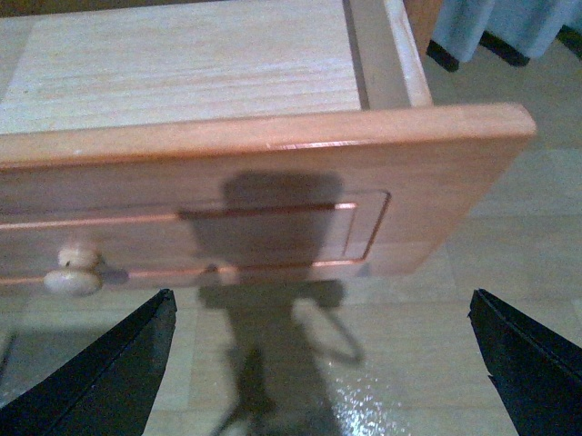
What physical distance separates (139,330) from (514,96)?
2.626 ft

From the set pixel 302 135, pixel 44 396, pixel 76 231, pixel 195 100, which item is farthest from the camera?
pixel 195 100

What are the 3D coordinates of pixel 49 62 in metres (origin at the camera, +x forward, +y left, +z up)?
(0.300, 0.202, 0.134)

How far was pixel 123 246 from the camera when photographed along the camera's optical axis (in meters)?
0.178

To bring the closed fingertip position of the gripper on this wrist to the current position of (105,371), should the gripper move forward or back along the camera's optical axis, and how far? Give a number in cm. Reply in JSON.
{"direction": "back", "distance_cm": 3.2}

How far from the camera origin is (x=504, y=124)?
4.43 inches

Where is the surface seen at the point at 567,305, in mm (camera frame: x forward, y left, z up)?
(500, -386, -116)

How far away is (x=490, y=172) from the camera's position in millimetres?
129

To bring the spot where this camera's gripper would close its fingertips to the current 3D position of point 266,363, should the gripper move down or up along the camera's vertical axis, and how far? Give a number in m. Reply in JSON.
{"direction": "down", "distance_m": 0.170}

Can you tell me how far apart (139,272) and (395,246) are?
148mm

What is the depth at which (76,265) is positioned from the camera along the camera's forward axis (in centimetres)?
17.2

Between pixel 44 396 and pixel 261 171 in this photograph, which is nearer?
pixel 44 396

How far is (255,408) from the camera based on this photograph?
46.8cm

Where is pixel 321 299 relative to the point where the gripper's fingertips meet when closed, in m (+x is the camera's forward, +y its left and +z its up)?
(0.425, -0.036, -0.089)

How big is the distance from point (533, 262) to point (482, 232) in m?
0.081

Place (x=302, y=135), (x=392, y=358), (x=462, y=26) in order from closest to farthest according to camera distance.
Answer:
(x=302, y=135)
(x=392, y=358)
(x=462, y=26)

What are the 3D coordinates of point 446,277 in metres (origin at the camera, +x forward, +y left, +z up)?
(0.528, -0.227, -0.081)

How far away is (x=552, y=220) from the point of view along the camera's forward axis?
0.563 metres

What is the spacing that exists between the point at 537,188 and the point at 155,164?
65.3 centimetres

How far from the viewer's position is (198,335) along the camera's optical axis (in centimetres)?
51.0

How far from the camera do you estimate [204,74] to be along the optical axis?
0.928ft

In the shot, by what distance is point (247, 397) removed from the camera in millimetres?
474

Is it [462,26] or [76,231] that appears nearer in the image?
[76,231]

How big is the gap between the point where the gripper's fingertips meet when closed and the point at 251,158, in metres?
0.051

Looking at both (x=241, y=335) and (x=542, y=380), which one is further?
(x=241, y=335)

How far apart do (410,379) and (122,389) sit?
477 mm

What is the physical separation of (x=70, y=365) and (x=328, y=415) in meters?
0.459
